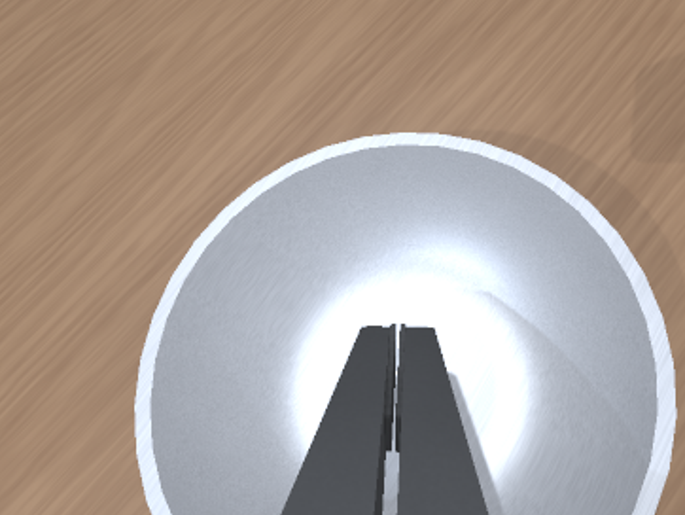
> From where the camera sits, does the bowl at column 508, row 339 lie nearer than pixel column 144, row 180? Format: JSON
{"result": true}
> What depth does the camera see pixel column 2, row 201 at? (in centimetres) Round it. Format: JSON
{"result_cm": 17}
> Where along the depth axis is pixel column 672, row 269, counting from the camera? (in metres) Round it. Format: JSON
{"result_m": 0.12}
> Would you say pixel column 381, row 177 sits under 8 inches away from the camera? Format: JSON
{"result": true}
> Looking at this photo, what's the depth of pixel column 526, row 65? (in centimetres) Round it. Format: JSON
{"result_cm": 15}
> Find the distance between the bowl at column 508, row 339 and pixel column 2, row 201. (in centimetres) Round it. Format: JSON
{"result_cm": 15}
